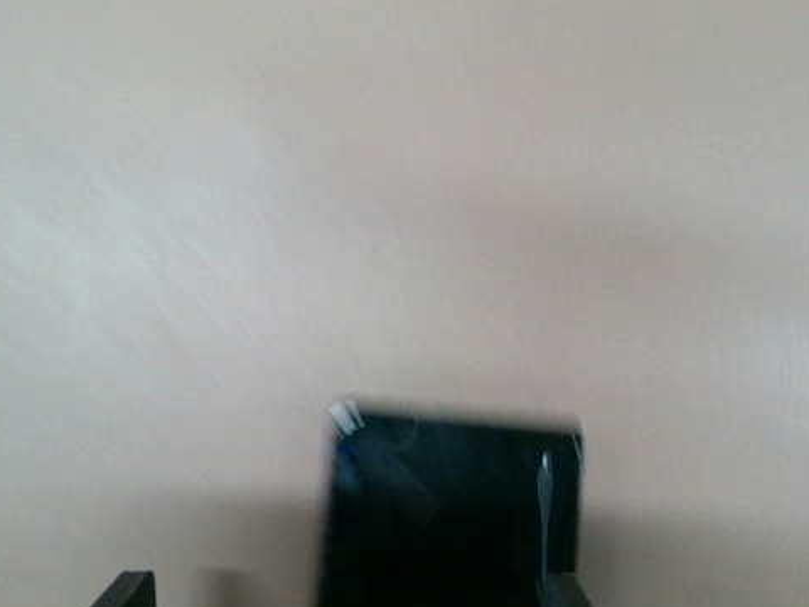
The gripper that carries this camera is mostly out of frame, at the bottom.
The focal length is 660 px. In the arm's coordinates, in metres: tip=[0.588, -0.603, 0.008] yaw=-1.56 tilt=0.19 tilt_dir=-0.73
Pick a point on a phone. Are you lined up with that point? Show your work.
Phone: at (445, 587)
Where the gripper would land: (350, 588)
Error right in the picture ~ 0.022 m
Error up in the picture ~ 0.002 m
Picture right, in the arm's axes = (cos(yaw), sin(yaw)) = (cos(-1.56), sin(-1.56)) = (0.011, -1.000)
Picture up, in the arm's axes = (-sin(yaw), cos(yaw)) = (1.000, 0.011)
Move = error right * picture right + error up * picture up = 0.022 * (0.011, -1.000) + 0.002 * (1.000, 0.011) = (0.002, -0.022) m
Goal = tip + move = (0.588, -0.603) + (0.002, -0.022) = (0.590, -0.625) m
Distance to move = sqrt(0.002**2 + (-0.022)**2) = 0.022 m
Lined up (within 0.02 m)? 0.022 >= 0.02, so no
